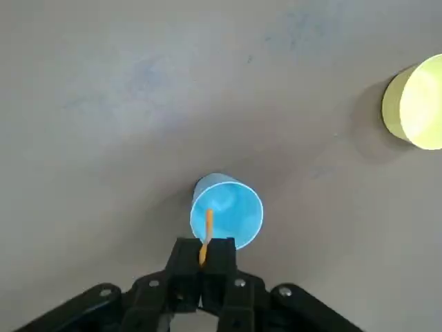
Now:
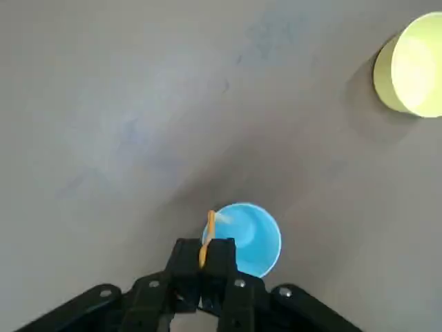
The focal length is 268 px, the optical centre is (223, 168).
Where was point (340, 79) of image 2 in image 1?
[353, 91]
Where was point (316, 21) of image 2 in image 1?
[348, 29]
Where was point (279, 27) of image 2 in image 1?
[313, 22]
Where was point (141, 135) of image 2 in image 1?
[154, 80]
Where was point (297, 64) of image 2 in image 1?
[319, 63]
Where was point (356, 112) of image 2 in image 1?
[358, 126]
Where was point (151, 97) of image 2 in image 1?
[174, 47]
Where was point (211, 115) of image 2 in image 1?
[226, 83]
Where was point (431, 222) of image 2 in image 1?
[391, 249]
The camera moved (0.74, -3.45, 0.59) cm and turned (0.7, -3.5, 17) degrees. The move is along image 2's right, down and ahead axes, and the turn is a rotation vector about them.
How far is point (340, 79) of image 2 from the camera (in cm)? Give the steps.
Same point in image 1: (353, 91)
Lens distortion: small
Corrected for the turn = (353, 91) rotated by (-0.7, 3.5, -17) degrees = (344, 54)
Shift in y = 54 − 79 = -25 px
Pixels from centre = 54 − 168 = -114 px
Depth = (focal length × move down − pixels from centre × move ahead) ÷ shift = (268 × (-3.45) − (-114) × 0.59) ÷ (-25) = (-924.6 − (-67.26)) ÷ (-25) = -857.34 ÷ (-25) = 34.3 cm
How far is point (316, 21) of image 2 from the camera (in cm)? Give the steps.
Same point in image 1: (348, 29)
Lens distortion: small
Corrected for the turn = (348, 29) rotated by (-0.7, 3.5, -17) degrees = (320, -4)
Shift in y = -4 − 21 = -25 px
Pixels from centre = -4 − 168 = -172 px
Depth = (focal length × move down − pixels from centre × move ahead) ÷ shift = (268 × (-3.45) − (-172) × 0.59) ÷ (-25) = (-924.6 − (-101.48)) ÷ (-25) = -823.12 ÷ (-25) = 32.9 cm
